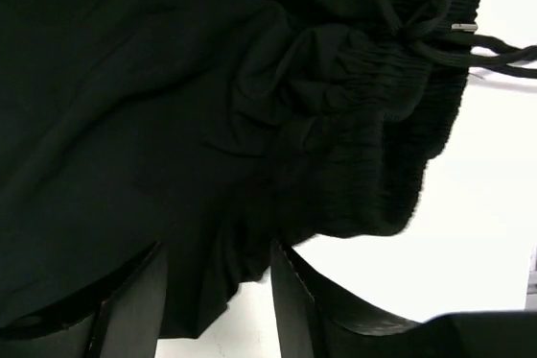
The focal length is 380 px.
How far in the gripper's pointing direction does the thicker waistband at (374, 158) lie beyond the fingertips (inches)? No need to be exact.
2
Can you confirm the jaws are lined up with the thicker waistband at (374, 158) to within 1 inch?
No
